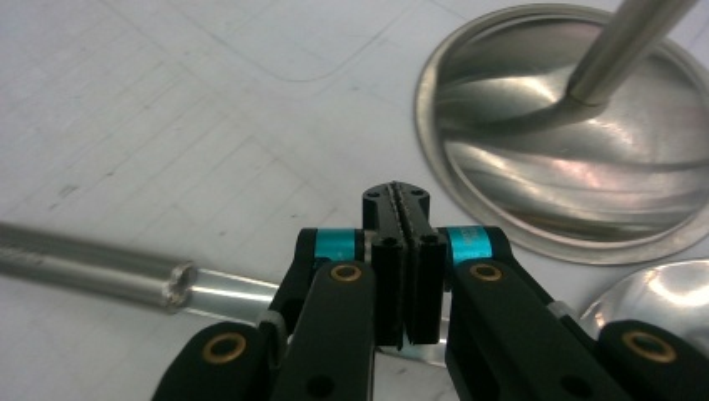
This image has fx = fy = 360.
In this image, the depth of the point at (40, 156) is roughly eighteen centimetres.
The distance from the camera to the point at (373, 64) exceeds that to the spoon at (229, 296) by four centimetres.
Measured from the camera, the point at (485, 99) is eighteen centimetres away.
